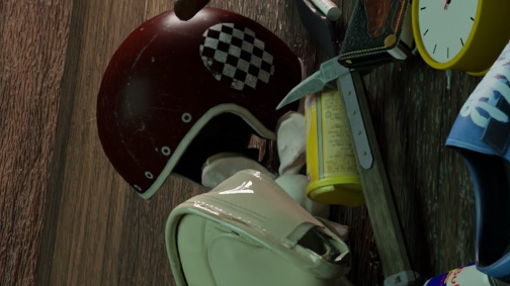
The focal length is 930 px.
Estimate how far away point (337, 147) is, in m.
0.838
